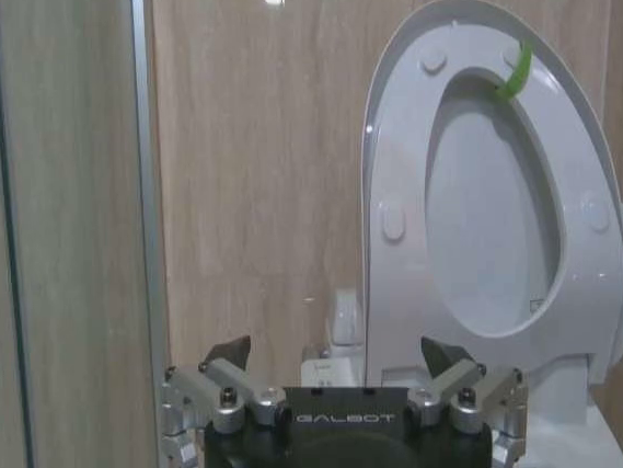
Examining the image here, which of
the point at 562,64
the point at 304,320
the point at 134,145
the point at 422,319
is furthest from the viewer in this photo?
the point at 304,320

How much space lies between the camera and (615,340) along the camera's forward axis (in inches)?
20.28

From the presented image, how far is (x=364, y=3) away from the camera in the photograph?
804 mm

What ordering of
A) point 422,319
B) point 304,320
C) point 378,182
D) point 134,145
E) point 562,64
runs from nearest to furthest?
point 422,319 → point 378,182 → point 562,64 → point 134,145 → point 304,320

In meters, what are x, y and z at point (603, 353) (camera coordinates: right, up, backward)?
(0.442, -0.135, -0.518)

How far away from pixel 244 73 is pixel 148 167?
0.264 metres

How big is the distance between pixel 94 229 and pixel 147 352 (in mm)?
223

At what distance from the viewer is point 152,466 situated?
0.802 meters

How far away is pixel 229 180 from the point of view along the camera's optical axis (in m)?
0.815

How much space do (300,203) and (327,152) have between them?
0.107 metres

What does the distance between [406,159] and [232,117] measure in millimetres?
453

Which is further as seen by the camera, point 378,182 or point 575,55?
point 575,55

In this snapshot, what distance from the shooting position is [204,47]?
31.66 inches

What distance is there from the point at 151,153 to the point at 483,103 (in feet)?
2.201

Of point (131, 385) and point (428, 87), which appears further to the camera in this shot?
point (131, 385)

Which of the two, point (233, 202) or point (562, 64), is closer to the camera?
point (562, 64)

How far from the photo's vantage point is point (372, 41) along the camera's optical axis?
0.808m

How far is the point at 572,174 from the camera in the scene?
20.07 inches

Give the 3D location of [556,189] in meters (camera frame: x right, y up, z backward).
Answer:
(0.361, 0.050, -0.509)

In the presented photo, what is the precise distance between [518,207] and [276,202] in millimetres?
490

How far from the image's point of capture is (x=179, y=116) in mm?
808

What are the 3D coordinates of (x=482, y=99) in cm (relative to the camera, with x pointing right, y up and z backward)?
(27.8, 16.4, -56.7)

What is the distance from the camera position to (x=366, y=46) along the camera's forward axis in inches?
31.81
